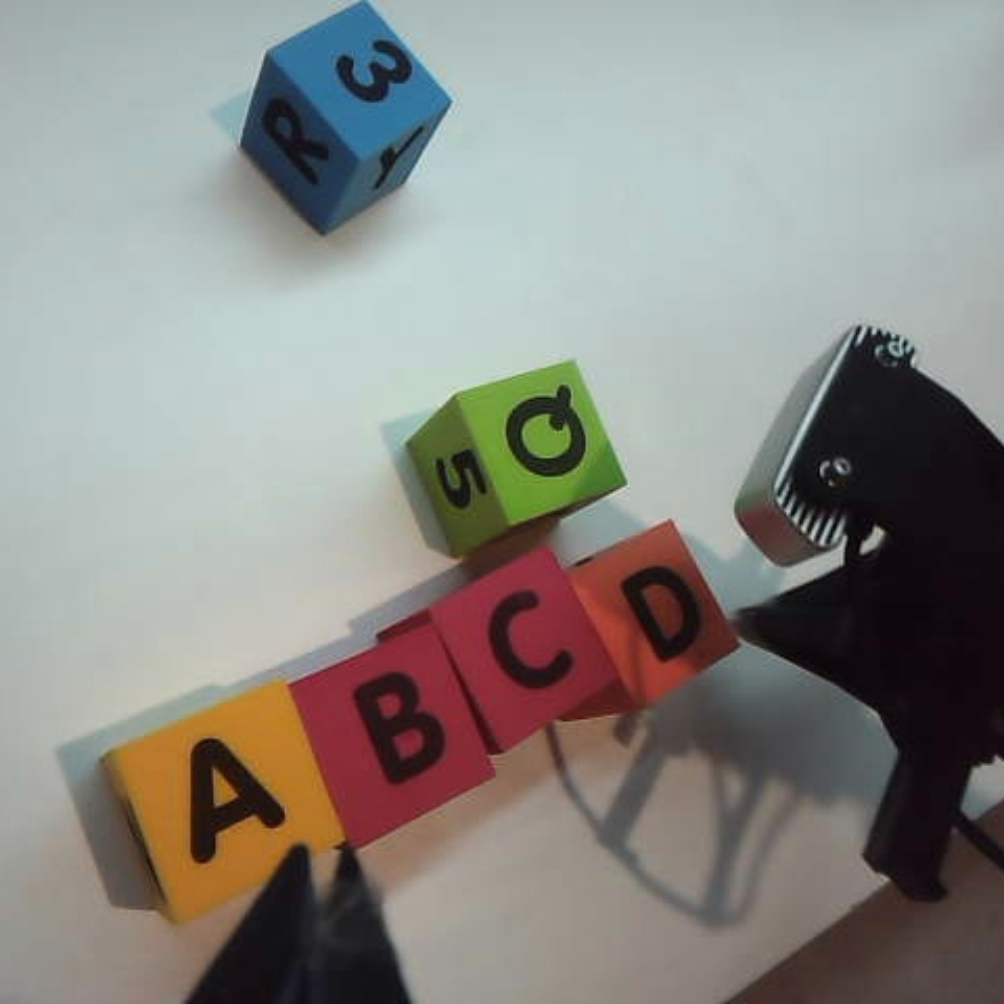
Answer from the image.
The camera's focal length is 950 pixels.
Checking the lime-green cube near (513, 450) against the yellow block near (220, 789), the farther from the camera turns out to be the lime-green cube.
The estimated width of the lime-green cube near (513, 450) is 2.7 inches.
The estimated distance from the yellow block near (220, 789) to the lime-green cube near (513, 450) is 5.7 inches.
